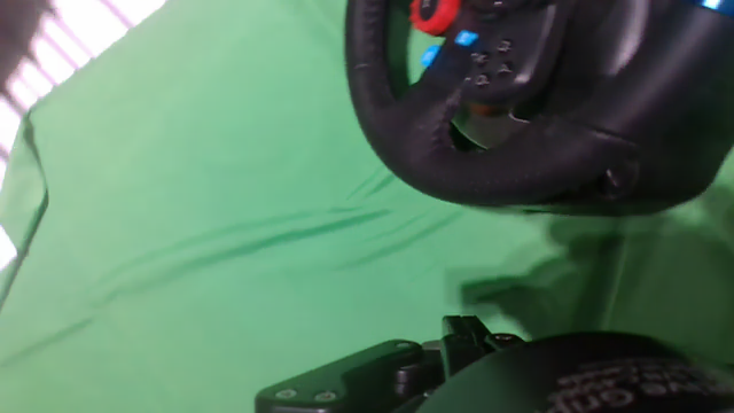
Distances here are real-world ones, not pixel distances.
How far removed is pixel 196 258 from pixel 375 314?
0.578 feet

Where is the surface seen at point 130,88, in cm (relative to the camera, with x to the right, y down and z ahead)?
(-23.0, -11.3, 49.1)

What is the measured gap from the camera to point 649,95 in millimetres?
203

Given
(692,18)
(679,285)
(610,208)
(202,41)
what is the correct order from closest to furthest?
(692,18)
(610,208)
(679,285)
(202,41)

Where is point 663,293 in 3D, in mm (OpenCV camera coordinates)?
(244, 71, 441)

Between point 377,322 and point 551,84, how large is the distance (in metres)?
0.271

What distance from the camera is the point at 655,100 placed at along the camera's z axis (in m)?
0.202

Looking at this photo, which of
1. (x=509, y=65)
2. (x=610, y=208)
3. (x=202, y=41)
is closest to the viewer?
(x=509, y=65)

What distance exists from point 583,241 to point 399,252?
0.521ft

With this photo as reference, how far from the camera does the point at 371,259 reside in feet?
1.545

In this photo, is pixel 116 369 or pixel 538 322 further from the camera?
pixel 116 369

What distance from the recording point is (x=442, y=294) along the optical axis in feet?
1.527

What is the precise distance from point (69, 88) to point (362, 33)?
312 millimetres

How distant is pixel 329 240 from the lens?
0.474 meters

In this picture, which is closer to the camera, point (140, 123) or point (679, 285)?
point (679, 285)

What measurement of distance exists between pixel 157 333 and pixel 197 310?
46mm

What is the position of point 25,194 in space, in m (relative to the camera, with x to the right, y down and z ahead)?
(-0.338, -0.014, 0.505)

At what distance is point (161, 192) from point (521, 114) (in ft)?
1.136

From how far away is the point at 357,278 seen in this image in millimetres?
473

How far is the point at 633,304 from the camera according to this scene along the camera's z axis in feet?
1.456

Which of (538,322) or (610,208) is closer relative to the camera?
(610,208)

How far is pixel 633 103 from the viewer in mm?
208

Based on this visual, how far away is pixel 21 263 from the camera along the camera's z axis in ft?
1.667
